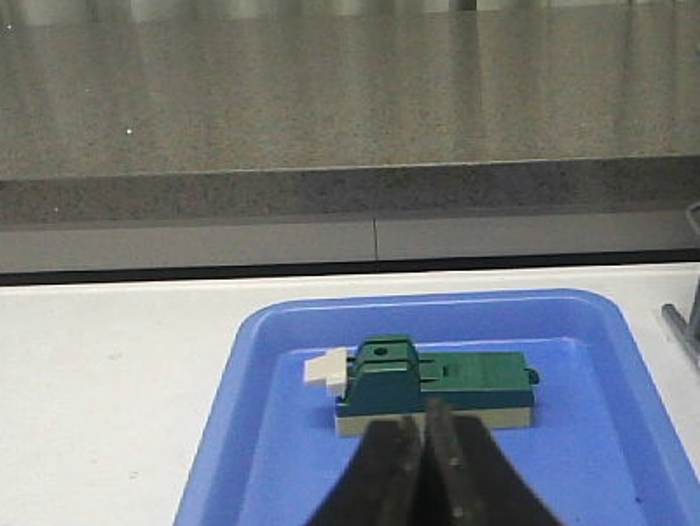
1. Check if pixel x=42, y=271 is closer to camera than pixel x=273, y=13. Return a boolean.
true
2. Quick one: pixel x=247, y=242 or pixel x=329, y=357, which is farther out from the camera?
pixel x=247, y=242
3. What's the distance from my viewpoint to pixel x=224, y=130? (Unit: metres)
about 0.762 m
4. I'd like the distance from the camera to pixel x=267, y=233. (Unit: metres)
about 0.701 m
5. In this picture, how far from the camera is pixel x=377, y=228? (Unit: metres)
about 0.691 m
